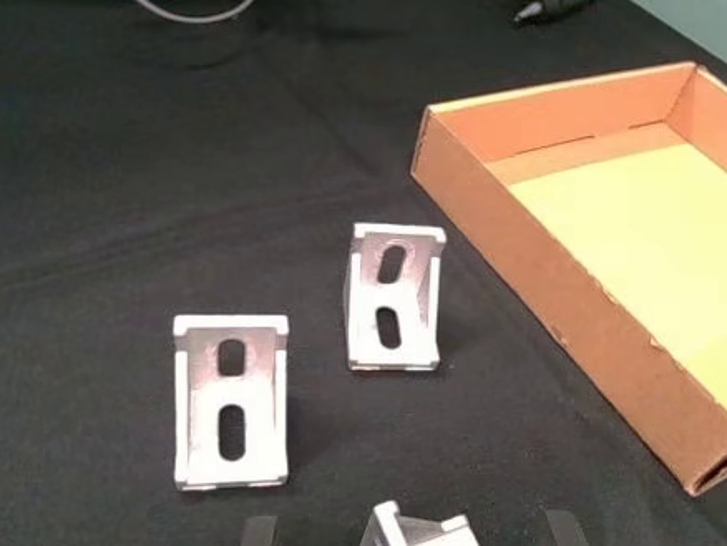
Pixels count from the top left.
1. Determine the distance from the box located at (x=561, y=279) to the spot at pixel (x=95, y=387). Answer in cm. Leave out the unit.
18
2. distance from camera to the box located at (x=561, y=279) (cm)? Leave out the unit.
27
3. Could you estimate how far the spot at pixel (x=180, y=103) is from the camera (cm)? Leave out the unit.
35
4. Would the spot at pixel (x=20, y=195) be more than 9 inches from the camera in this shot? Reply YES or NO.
YES.
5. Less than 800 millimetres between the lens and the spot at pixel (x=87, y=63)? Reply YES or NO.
YES.
